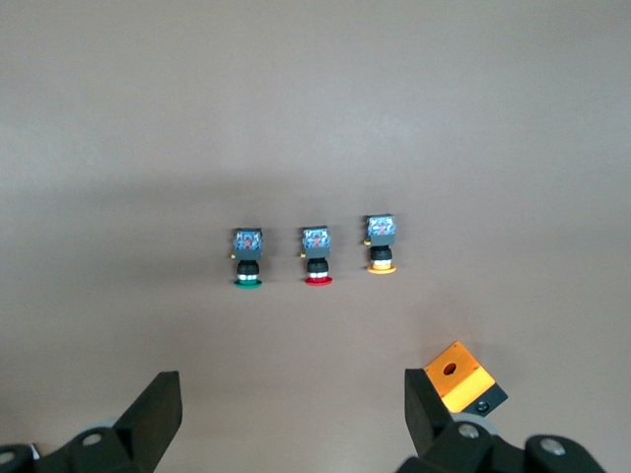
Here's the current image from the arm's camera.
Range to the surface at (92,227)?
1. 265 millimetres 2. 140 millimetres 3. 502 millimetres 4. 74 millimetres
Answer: 3
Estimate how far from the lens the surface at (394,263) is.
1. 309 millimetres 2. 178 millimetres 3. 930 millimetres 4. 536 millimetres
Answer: 4
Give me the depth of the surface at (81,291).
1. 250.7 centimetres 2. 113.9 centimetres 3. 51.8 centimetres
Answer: 3
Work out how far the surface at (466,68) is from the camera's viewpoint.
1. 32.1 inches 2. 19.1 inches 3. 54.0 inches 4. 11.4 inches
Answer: 2
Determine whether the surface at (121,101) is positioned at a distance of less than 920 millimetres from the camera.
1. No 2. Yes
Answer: 2
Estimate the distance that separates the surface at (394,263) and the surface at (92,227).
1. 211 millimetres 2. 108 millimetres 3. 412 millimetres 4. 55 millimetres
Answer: 3
